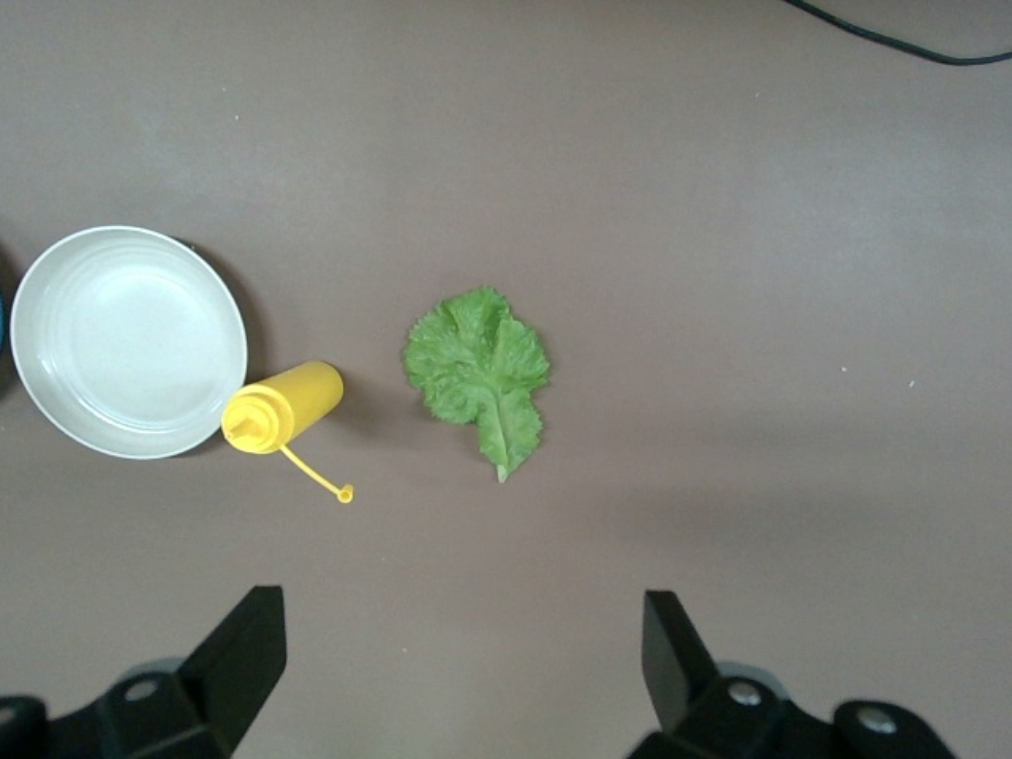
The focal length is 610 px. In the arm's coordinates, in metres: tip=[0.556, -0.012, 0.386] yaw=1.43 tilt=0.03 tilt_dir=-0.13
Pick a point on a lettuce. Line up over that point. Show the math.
Lettuce: pixel (479, 375)
Spot straight below the gripper: (492, 389)
Gap right in the image ≈ -0.011 m
Gap up in the image ≈ 0.012 m
Image right, in the arm's axes = (cos(yaw), sin(yaw)) = (cos(1.43), sin(1.43)) = (0.140, 0.990)
Image up, in the arm's axes = (-sin(yaw), cos(yaw)) = (-0.990, 0.140)
Move = gap right × image right + gap up × image up = -0.011 × (0.140, 0.990) + 0.012 × (-0.990, 0.140) = (-0.013, -0.009) m
Goal = tip + move = (0.556, -0.012) + (-0.013, -0.009) = (0.543, -0.021) m
Distance to move = √((-0.013)² + (-0.009)²) = 0.016 m
Lined up before the move (within 0.02 m)? 0.016 < 0.02, so yes
